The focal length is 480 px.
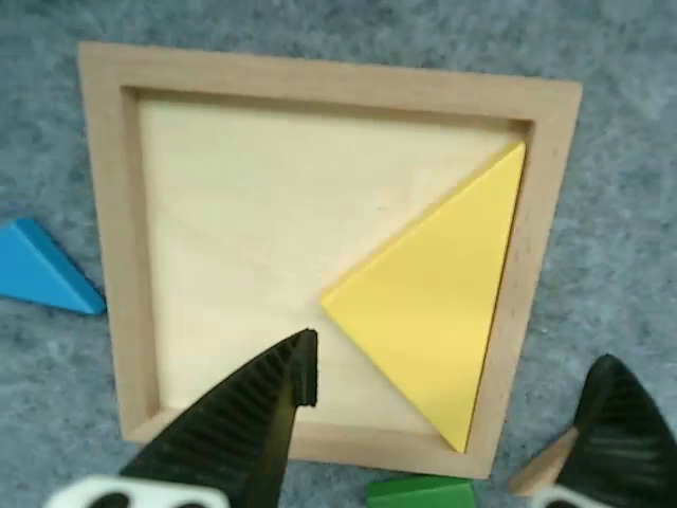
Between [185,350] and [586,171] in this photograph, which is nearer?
[586,171]

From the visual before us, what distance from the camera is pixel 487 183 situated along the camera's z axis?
12.2 cm

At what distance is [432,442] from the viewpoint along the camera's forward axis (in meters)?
0.152

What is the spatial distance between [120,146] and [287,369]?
7.4 cm

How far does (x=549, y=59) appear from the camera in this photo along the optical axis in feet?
0.391

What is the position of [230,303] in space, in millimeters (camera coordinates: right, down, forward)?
(-37, 15, 146)

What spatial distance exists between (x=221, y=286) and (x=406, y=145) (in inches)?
2.70

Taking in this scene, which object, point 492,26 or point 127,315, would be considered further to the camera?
point 127,315

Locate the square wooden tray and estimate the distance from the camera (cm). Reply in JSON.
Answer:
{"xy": [317, 75], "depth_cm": 11.5}

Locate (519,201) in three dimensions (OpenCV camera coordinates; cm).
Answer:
(4.4, -1.4, 12.3)

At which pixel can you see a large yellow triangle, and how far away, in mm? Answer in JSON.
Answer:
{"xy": [439, 306], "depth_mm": 134}

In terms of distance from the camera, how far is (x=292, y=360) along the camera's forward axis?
10.9 cm

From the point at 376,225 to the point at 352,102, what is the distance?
35 millimetres

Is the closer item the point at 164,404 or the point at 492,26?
the point at 492,26

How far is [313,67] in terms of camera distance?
115 mm

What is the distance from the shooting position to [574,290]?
0.455 ft

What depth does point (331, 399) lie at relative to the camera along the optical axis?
0.155 metres

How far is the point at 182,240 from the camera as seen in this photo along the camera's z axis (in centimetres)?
14.0

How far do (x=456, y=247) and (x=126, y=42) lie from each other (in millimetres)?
102
